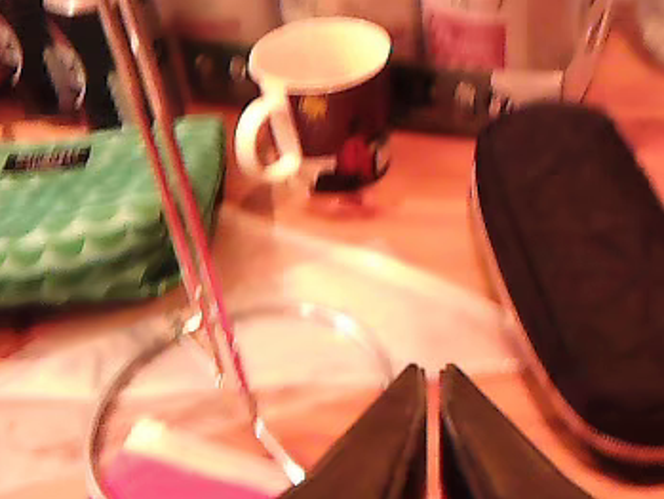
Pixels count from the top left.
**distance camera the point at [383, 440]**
104 millimeters.

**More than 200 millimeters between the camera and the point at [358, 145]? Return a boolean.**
True

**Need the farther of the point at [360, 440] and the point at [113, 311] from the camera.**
The point at [113, 311].

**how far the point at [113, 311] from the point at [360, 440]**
376 millimeters.

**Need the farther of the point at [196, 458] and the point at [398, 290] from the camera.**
The point at [398, 290].

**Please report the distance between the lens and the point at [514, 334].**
407 millimeters.

